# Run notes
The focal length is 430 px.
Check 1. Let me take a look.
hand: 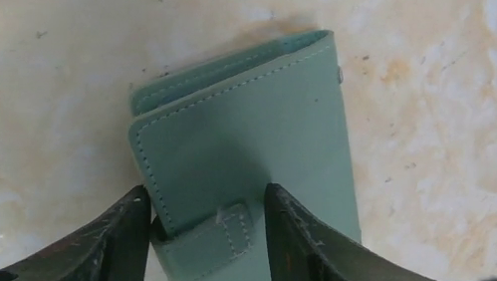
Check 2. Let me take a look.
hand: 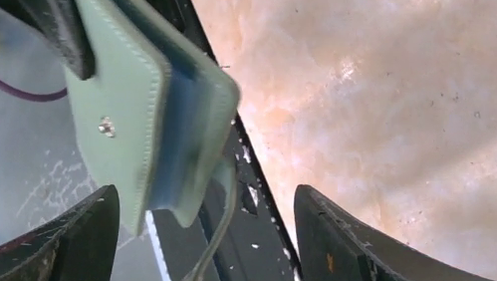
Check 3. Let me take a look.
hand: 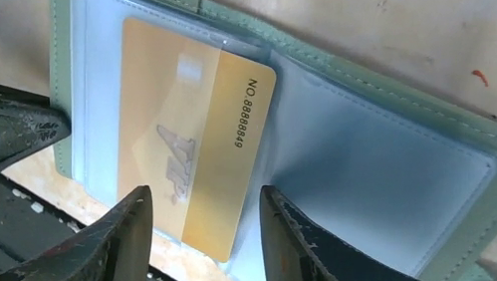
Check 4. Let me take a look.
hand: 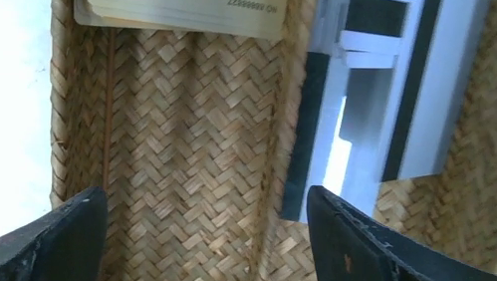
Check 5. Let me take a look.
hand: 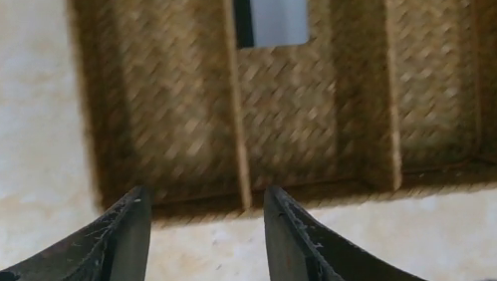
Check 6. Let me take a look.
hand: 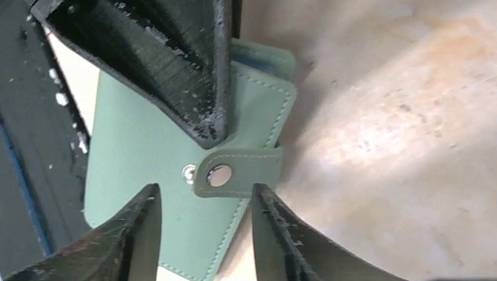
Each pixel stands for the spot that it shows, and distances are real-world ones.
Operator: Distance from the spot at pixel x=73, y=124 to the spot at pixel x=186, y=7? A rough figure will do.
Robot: About 14 cm, straight-line.
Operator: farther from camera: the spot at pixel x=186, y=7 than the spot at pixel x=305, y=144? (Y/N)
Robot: N
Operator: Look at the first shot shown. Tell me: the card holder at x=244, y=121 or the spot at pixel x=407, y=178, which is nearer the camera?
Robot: The card holder at x=244, y=121 is nearer the lens.
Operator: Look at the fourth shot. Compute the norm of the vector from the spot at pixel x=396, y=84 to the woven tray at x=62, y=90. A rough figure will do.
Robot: I'd say 12 cm.
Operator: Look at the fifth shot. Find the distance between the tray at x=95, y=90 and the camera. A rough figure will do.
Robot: Its depth is about 24 cm.
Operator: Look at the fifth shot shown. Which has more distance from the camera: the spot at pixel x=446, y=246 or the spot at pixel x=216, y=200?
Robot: Farther: the spot at pixel x=446, y=246
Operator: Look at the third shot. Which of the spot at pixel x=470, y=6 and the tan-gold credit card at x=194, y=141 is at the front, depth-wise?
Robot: The nearer one is the spot at pixel x=470, y=6.
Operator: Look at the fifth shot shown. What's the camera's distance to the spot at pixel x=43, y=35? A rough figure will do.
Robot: 27 cm.
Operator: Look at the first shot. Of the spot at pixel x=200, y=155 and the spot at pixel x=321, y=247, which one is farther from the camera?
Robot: The spot at pixel x=200, y=155 is further away.
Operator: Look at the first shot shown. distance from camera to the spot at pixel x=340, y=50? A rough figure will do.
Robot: 17 cm.
